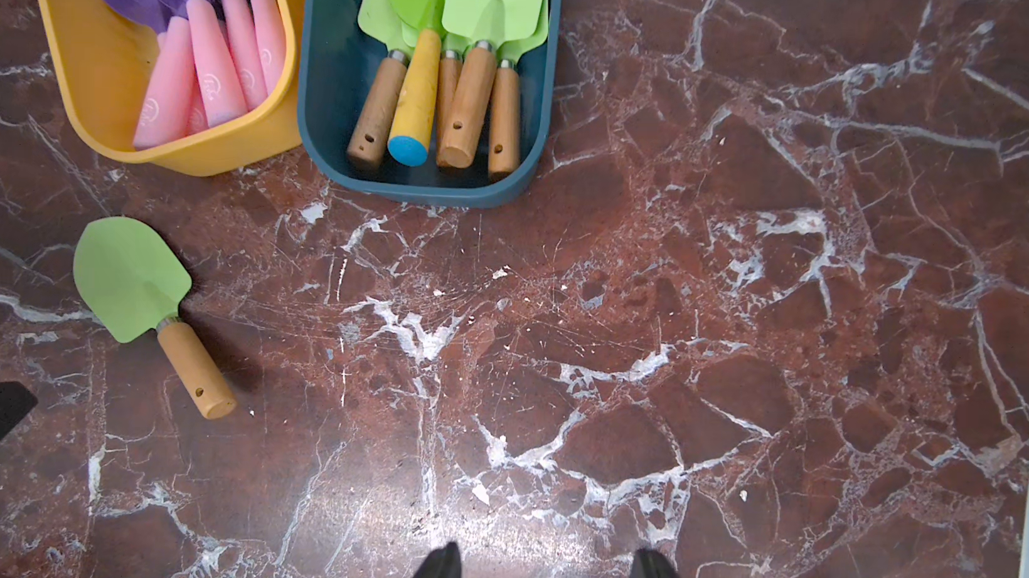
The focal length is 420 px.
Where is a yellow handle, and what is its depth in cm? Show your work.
Position in the image: (194, 365)
Edge pixels: (168, 323), (224, 415)
Apparent span = sqrt((224 - 168)**2 + (415 - 323)**2) = 108 px
Real span ~ 8.4 cm
Distance = focal length * real span / apparent span = 420 * 8.4 / 108 = 32.7 cm
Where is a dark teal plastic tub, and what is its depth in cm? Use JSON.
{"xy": [341, 54], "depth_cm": 30.9}
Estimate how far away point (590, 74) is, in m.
0.334
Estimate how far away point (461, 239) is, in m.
0.336
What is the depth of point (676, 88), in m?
0.330
